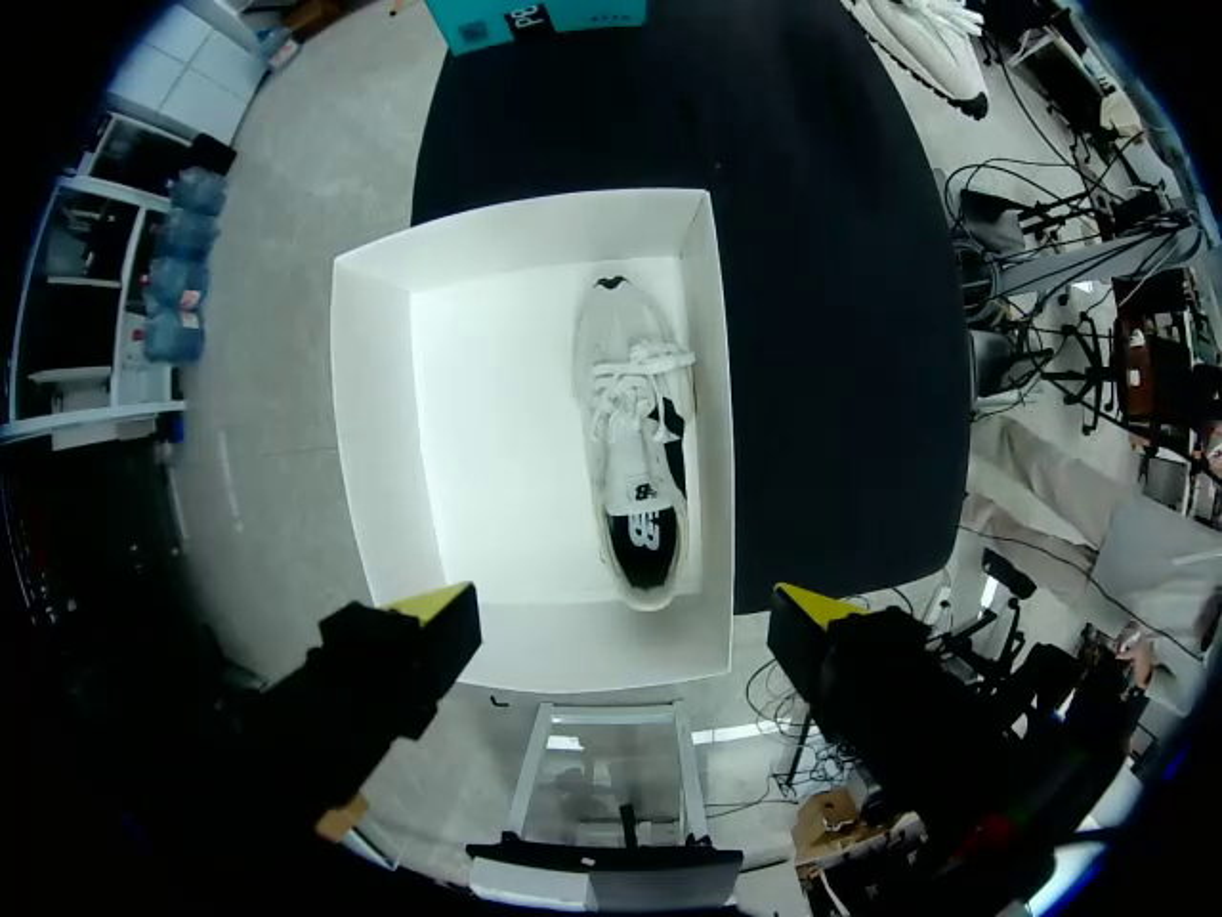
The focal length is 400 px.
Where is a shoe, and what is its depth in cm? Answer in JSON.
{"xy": [631, 363], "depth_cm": 32.0}
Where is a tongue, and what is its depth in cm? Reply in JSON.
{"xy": [631, 495], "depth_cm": 31.0}
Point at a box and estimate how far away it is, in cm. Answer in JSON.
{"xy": [461, 430], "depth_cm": 40.3}
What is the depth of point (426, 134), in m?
0.361
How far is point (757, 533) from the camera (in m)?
0.416
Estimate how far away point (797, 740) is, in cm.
131.8
